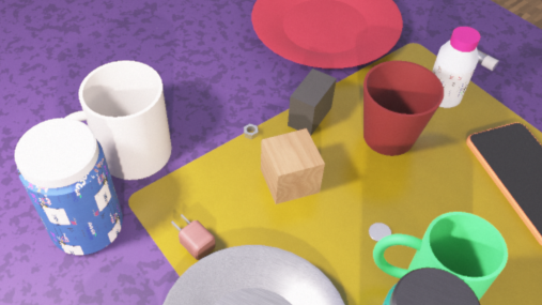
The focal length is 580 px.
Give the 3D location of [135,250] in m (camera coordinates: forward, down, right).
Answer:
(0.597, 0.103, -0.143)

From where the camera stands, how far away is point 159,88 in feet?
1.994

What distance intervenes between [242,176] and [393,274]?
0.203 meters

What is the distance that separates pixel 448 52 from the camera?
69.5 centimetres

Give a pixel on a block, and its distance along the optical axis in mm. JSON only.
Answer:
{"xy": [291, 166], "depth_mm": 609}

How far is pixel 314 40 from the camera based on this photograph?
81.1cm

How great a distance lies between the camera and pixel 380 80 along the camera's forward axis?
68.3 cm

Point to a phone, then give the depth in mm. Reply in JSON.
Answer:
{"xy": [536, 185], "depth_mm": 661}

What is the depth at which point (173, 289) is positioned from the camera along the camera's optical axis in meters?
0.547

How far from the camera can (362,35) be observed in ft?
2.690

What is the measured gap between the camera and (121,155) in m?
0.622

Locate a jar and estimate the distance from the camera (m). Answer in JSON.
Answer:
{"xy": [70, 185], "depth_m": 0.504}

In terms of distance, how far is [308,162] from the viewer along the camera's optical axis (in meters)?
0.614

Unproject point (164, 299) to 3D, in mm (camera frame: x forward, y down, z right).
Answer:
(564, 146, -106)

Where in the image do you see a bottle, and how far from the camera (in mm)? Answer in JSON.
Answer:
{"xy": [457, 64], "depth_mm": 692}
